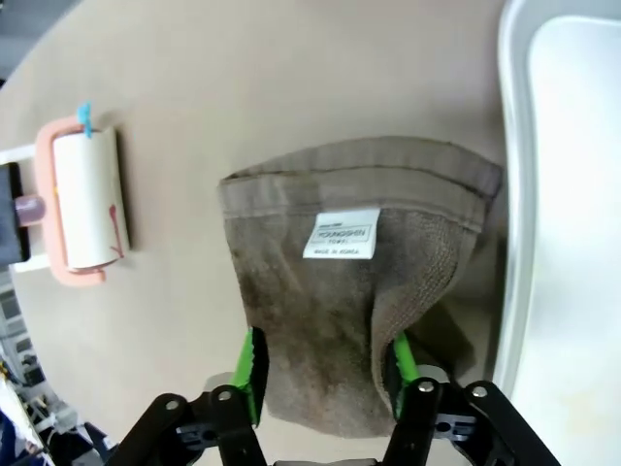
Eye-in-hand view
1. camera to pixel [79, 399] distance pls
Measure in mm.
Roughly 465 millimetres from the viewpoint.
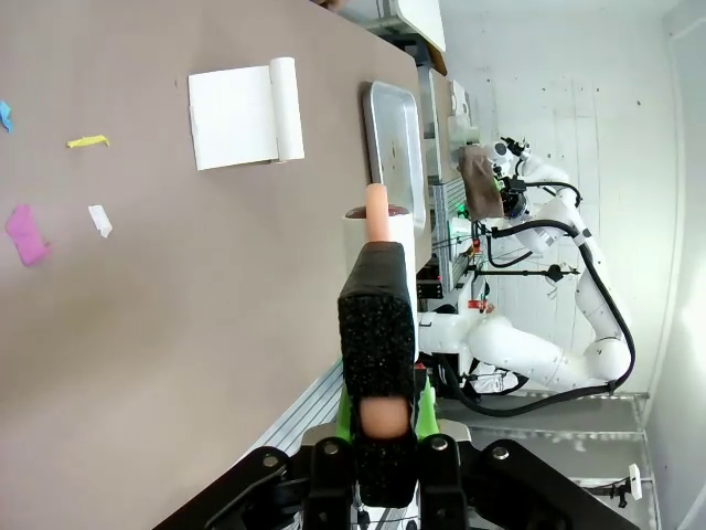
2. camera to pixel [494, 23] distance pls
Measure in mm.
Roughly 2975 millimetres from the viewpoint.
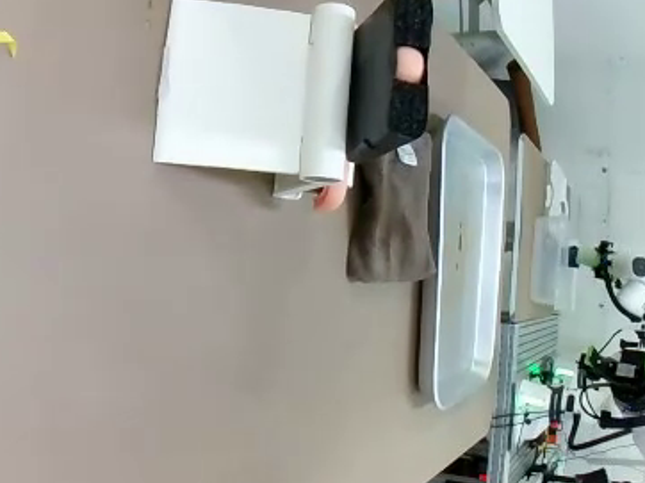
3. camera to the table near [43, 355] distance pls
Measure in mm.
Roughly 297 millimetres from the viewpoint.
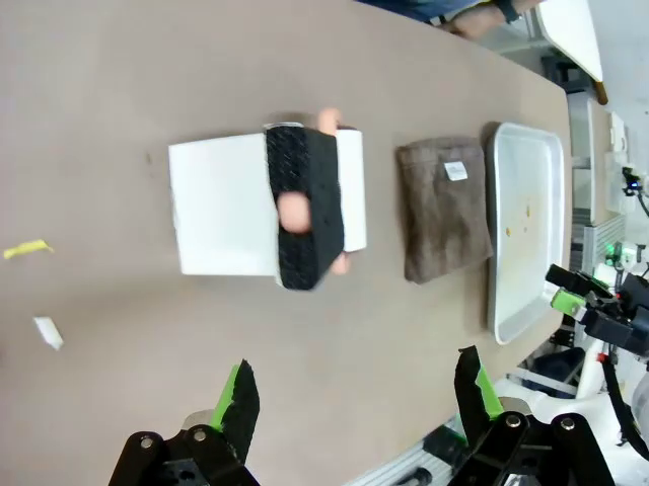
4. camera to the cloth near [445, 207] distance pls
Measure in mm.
Roughly 444 millimetres from the viewpoint.
